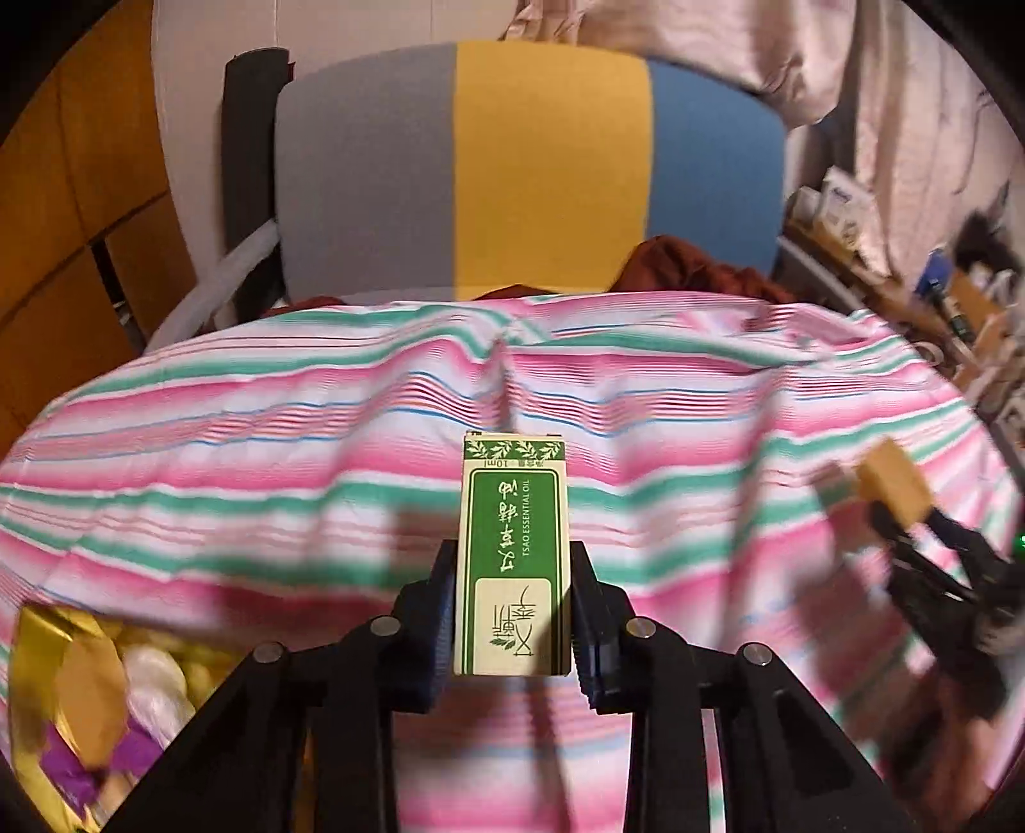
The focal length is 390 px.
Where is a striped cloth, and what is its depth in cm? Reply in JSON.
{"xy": [254, 481], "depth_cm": 21.1}
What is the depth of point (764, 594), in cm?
16.4
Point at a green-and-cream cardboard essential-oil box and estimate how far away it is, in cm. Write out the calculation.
Pixel: (514, 525)
Edge pixels: (458, 553), (568, 556)
Size in the image = √((568 − 458)² + (556 − 553)²) = 110 px
Real size ≈ 3.0 cm
Depth = focal length × real size / size in the image = 390 × 3.0 / 110 = 10.6 cm
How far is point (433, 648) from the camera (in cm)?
7.0
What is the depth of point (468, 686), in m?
0.15
